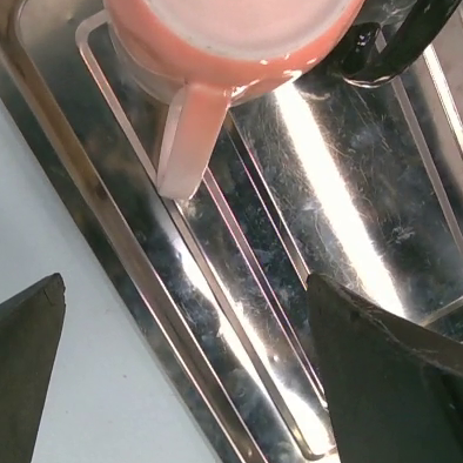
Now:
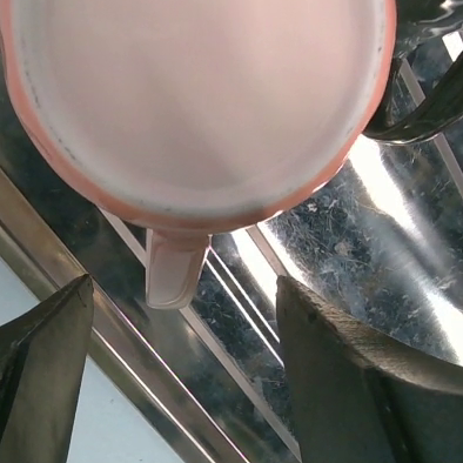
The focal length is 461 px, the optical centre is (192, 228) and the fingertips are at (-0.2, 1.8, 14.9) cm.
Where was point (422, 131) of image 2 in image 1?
[388, 72]
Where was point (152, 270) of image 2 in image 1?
[173, 141]
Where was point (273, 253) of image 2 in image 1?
[262, 185]
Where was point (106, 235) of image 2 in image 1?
[122, 149]
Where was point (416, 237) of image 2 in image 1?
[383, 189]
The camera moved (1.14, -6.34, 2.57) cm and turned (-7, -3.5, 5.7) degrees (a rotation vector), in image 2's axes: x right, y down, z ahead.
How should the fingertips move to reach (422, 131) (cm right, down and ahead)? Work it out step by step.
Match in image 1: (388, 72)
Lens distortion: small
Without the rotation = (388, 72) rotated by (7, 3.5, -5.7) degrees = (413, -22)
Shift in y = -22 - 131 = -153 px
Pixels from centre = -22 - 228 = -250 px
Depth = (focal length * move down - pixels from centre * move ahead) / shift = (461 * (-6.34) - (-250) * 2.57) / (-153) = (-2922.74 - (-642.5)) / (-153) = -2280.24 / (-153) = 14.9 cm
Right of the camera = (x - centre x) * depth / focal length = (422 - 192) * 14.9 / 461 = 7.4 cm
Down from the camera = (y - centre y) * depth / focal length = (131 - 228) * 14.9 / 461 = -3.1 cm
Offset = (right, down, depth) - fingertips = (7.4, -3.1, 14.9) - (-0.2, 1.8, 14.9) = (7.6, -4.9, 0.0) cm
Between the fingers? no
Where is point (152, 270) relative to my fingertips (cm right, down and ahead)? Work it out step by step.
Match in image 1: (173, 141)
Lens distortion: small
Without the rotation = (173, 141) rotated by (7, 3.5, -5.7) degrees = (189, 82)
Shift in y = 82 - 270 = -188 px
Pixels from centre = 82 - 228 = -146 px
Depth = (focal length * move down - pixels from centre * move ahead) / shift = (461 * (-6.34) - (-146) * 2.57) / (-188) = (-2922.74 - (-375.22)) / (-188) = -2547.52 / (-188) = 13.6 cm
Right of the camera = (x - centre x) * depth / focal length = (152 - 192) * 13.6 / 461 = -1.2 cm
Down from the camera = (y - centre y) * depth / focal length = (270 - 228) * 13.6 / 461 = 1.2 cm
Offset = (right, down, depth) - fingertips = (-1.2, 1.2, 13.6) - (-0.2, 1.8, 14.9) = (-1.0, -0.6, -1.3) cm
Between the fingers? maybe
